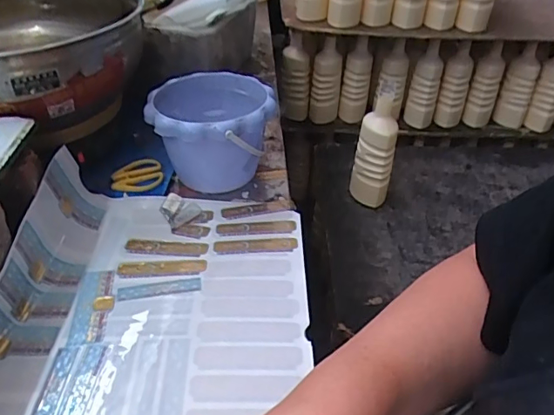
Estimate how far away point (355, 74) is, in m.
1.261
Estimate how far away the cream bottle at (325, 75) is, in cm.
126.5
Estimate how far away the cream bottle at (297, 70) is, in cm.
126.3
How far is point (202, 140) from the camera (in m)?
0.554
